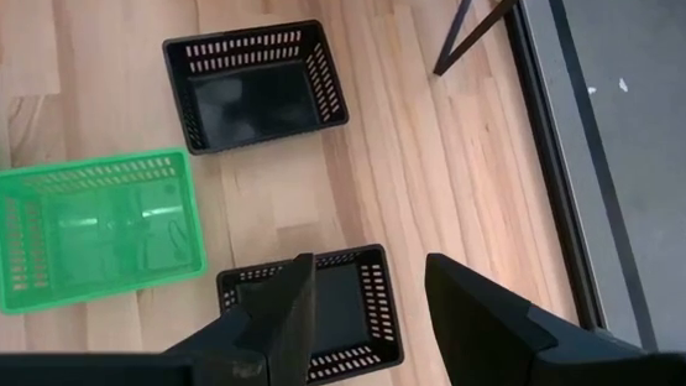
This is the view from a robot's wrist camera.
From this vantage point, how far off is the spot at (118,132)? (Unit: cm)
About 38.9 centimeters.

Measure the straight-line distance from the spot at (460,50) to the spot at (160,218). (Unit: cm)
About 35.9 centimeters.

Checking: how far is the spot at (160,218) from my camera right now? (Unit: cm)
About 38.4 centimeters.

